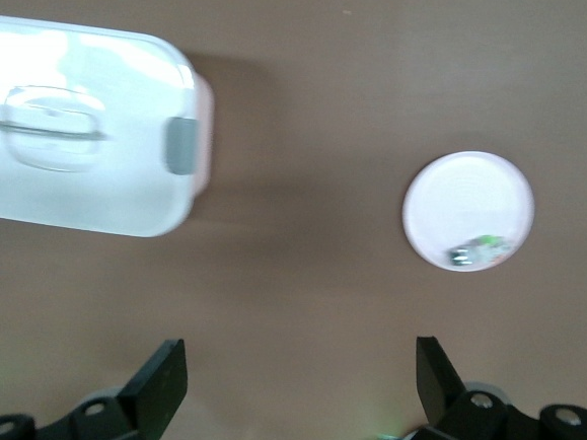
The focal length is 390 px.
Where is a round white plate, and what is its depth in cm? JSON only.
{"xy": [469, 196], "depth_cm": 59.4}
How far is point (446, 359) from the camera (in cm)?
12.6
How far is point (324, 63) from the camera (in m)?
0.573
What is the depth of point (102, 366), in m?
0.704
